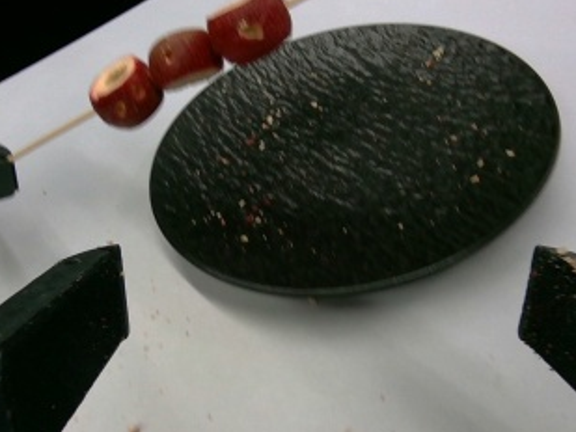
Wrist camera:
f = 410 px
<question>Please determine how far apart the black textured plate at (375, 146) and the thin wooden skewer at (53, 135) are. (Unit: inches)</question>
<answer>I'd say 10.7 inches.</answer>
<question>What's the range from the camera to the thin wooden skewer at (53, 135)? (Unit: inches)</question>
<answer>About 13.2 inches from the camera.</answer>
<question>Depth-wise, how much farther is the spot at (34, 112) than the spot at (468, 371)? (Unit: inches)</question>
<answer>That's about 9.0 inches.</answer>
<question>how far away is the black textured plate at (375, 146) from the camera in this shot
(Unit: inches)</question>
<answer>About 8.6 inches from the camera.</answer>
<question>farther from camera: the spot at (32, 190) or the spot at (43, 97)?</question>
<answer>Probably the spot at (43, 97).</answer>
